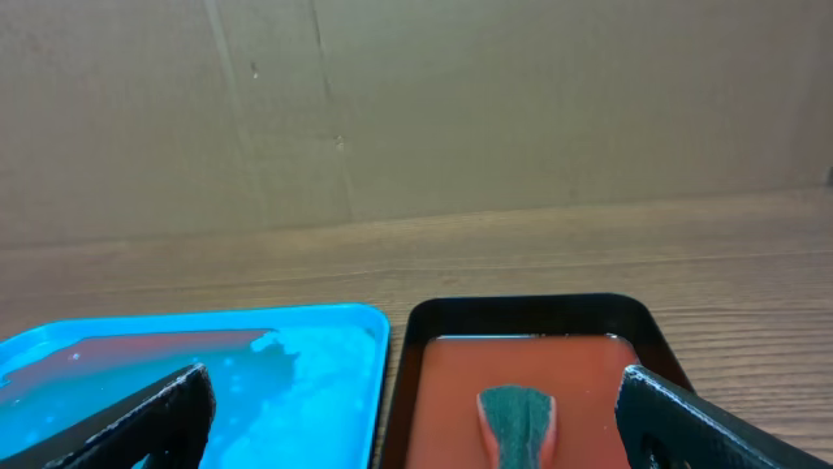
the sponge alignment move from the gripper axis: 6.5 centimeters right, 14.4 centimeters down
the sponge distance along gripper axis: 12.7 centimeters
